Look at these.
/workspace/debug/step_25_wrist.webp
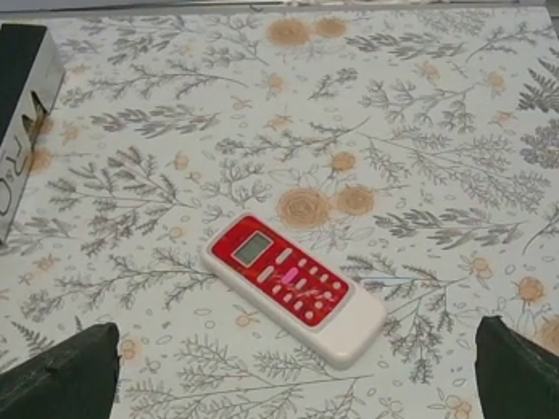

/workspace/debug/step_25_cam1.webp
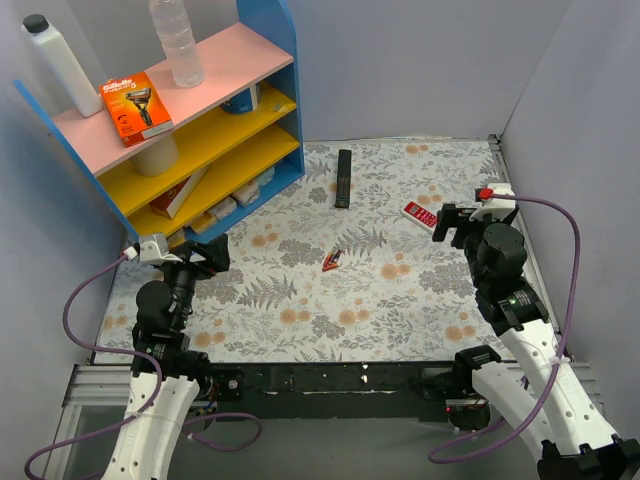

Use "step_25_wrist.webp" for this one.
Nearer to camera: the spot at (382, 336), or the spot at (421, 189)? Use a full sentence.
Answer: Of the spot at (382, 336) and the spot at (421, 189), the one in front from the camera's view is the spot at (382, 336).
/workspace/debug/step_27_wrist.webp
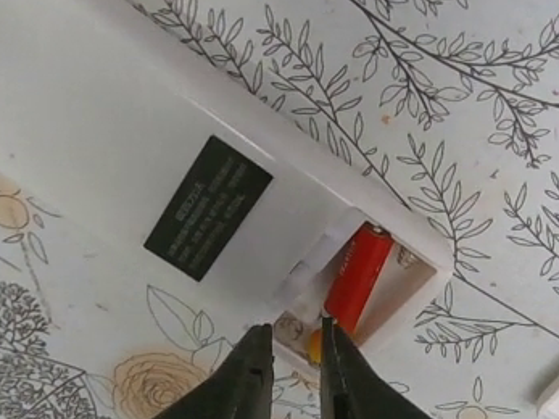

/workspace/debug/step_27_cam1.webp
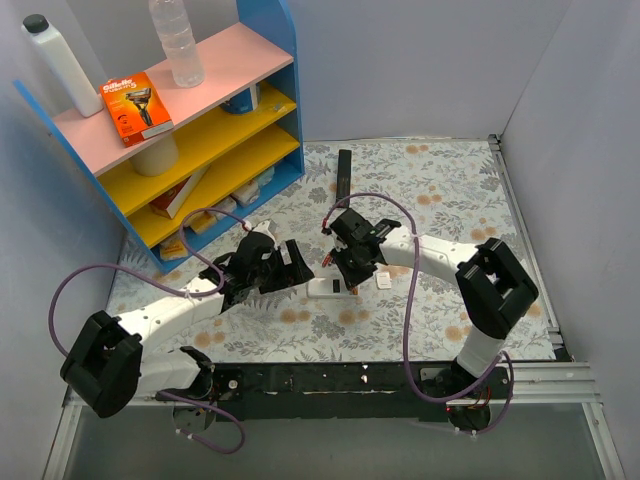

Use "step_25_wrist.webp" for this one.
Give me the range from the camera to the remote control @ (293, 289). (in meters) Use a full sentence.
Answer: The remote control @ (293, 289) lies at roughly 0.42 m from the camera.
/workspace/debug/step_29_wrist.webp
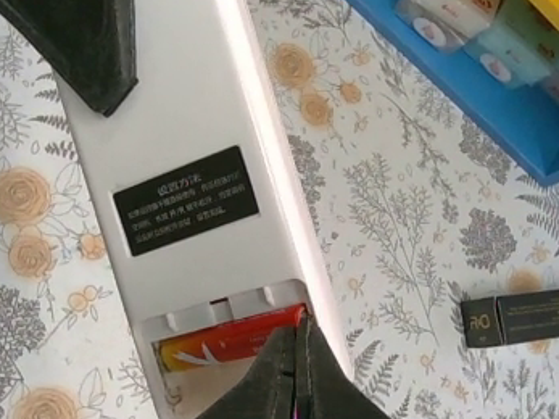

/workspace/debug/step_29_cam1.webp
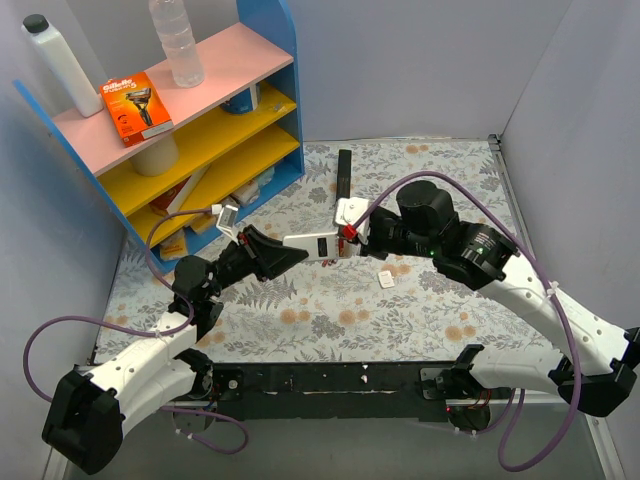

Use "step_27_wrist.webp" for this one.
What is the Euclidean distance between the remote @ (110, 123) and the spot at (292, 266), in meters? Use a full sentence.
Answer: The distance of the remote @ (110, 123) from the spot at (292, 266) is about 0.05 m.
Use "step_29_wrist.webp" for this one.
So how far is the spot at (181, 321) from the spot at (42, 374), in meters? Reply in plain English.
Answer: Straight-line distance, the spot at (181, 321) to the spot at (42, 374): 0.29 m.
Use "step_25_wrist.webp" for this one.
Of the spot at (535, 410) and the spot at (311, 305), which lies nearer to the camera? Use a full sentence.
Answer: Out of the spot at (535, 410) and the spot at (311, 305), closest to the camera is the spot at (535, 410).
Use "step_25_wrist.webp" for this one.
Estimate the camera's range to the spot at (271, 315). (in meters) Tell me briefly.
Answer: The spot at (271, 315) sits 0.42 m from the camera.
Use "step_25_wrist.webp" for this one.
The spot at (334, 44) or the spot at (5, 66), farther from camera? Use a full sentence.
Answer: Seen from the camera, of the spot at (334, 44) and the spot at (5, 66) the further one is the spot at (334, 44).
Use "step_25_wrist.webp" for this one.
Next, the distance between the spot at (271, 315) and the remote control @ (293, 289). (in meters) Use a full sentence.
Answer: A straight line from the spot at (271, 315) to the remote control @ (293, 289) would be 0.02 m long.
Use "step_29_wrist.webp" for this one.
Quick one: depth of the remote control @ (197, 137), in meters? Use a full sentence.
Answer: Along the camera's viewing axis, the remote control @ (197, 137) is 0.15 m out.
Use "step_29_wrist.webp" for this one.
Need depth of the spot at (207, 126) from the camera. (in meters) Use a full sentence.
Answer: The spot at (207, 126) appears at a camera distance of 0.15 m.
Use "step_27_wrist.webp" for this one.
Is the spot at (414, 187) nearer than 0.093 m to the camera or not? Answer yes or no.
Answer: no
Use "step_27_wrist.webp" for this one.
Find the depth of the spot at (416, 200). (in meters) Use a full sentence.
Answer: The z-distance from the camera to the spot at (416, 200) is 0.16 m.
